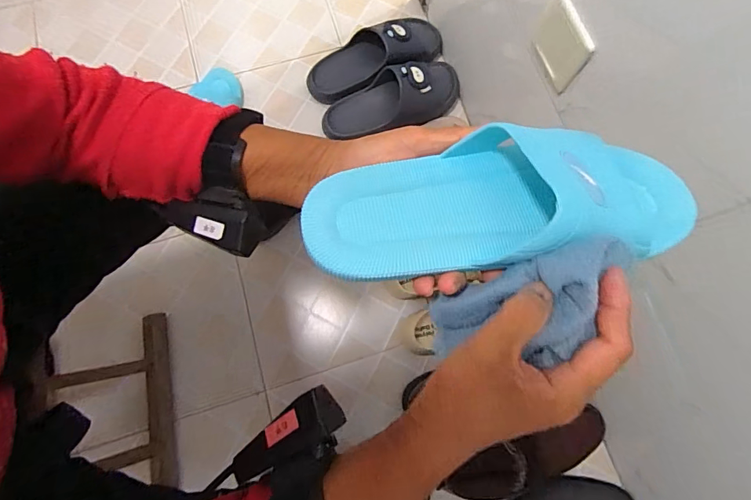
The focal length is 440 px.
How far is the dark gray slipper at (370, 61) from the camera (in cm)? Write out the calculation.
Edges: (306, 85), (437, 28)
Physical size across the line of sight ≈ 28.2 cm
Size in pixels = √((437 - 306)² + (85 - 28)²) = 143 px
Distance from the camera = focal length × physical size / size in pixels = 440 × 28.2 / 143 = 86.8 cm
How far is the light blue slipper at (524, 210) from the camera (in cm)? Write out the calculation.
Edges: (300, 222), (688, 187)
Physical size across the line of sight ≈ 24.0 cm
Size in pixels = √((688 - 300)² + (222 - 187)²) = 390 px
Distance from the camera = focal length × physical size / size in pixels = 440 × 24.0 / 390 = 27.1 cm
